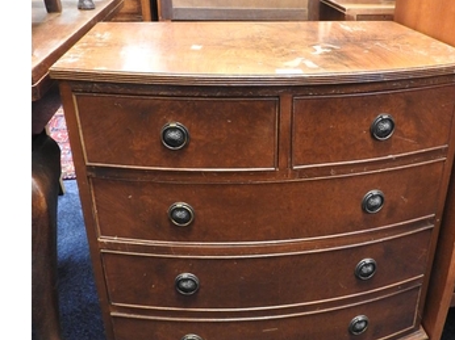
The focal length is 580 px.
- How far does the bow front chest of drawers at 261,196 lie from the point of view of this shot? Tell me briefly.
- Approximately 99.4 cm.
- what is distance of the long drawer at 264,205 to the camera
Tell me briefly.
- 100.2 cm, roughly.
- Quick check: how far is the bow front chest of drawers at 261,196 from the long drawer at 264,205? Tell me briefly.
- 2.0 cm
- Depth to the polished wooden top at 259,53, please. Answer in a sentence.
- The depth is 101.3 cm.
- What is the distance between the camera and the spot at 332,117? Answer in a sentence.
- It's 95.7 cm away.
- Depth comparison between the spot at 372,282 and the spot at 161,147: which is farther? Answer in a sentence.
- My answer is the spot at 372,282.
